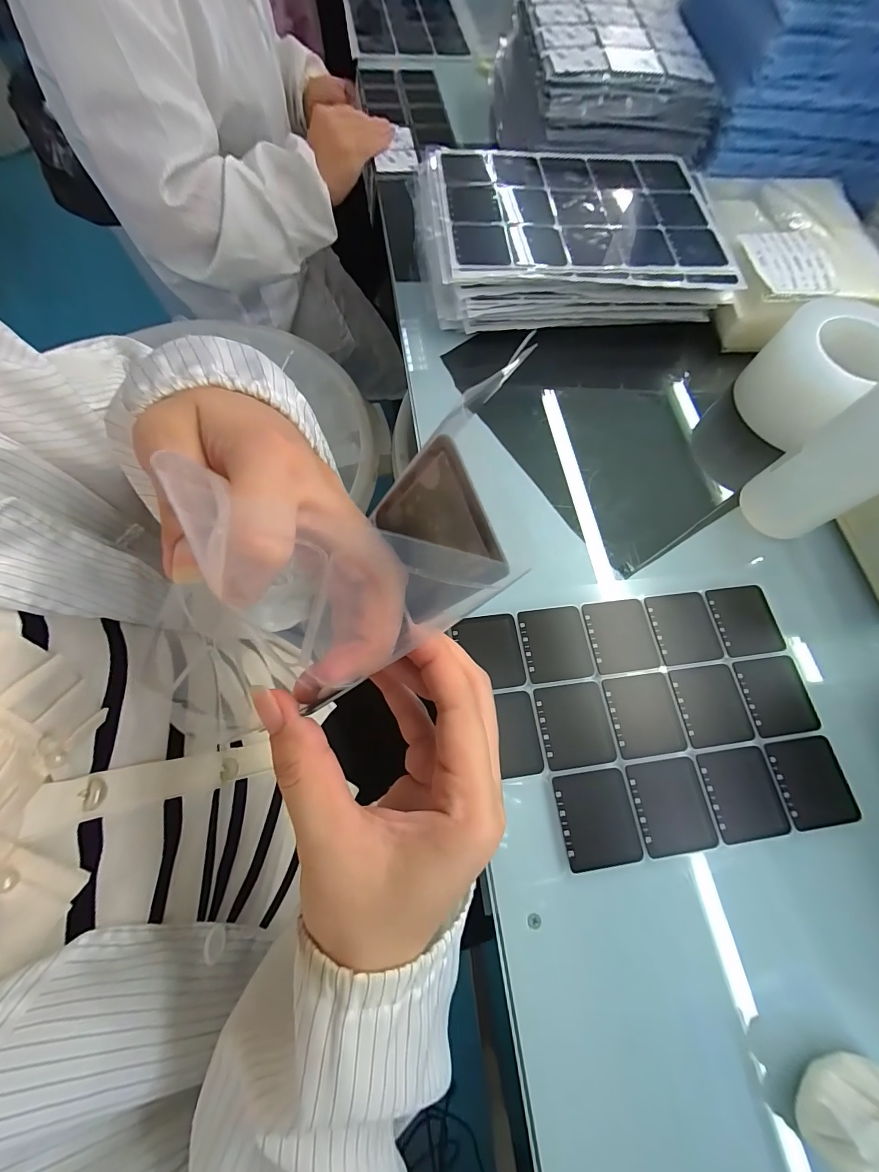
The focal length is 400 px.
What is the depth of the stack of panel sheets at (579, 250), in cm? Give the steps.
Endpoints: (420, 259), (735, 259)
True span ≈ 33.6 cm
Apparent span = 735 − 420 = 315 px
Distance from the camera = focal length × true span ÷ apparent span = 400 × 33.6 ÷ 315 = 42.7 cm
